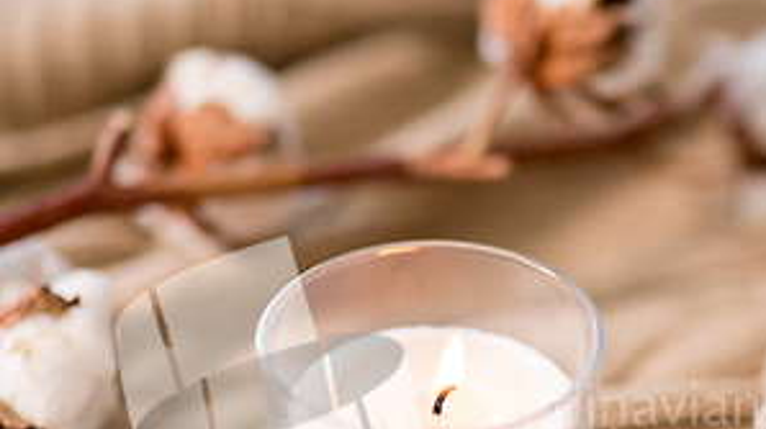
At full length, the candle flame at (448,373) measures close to 0.7 inches.
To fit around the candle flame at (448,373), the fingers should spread 0.2 inches.
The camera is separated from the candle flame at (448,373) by 14.4 inches.
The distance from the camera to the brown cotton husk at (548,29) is 18.1 inches.
